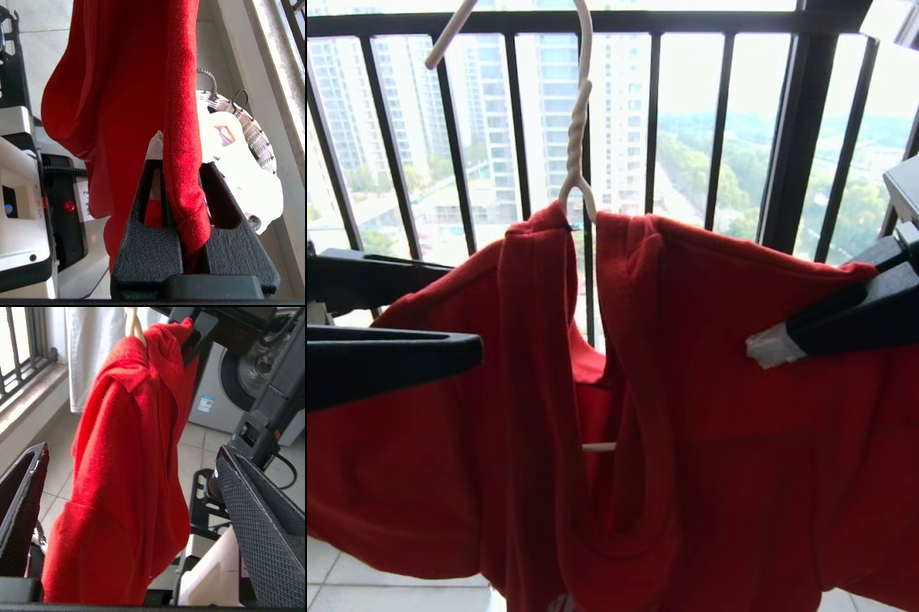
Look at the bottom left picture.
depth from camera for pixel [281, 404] Maybe 17.2 in.
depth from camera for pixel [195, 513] Maybe 26.2 in.
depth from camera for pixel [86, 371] Maybe 36.1 in.
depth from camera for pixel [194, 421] Maybe 68.4 in.
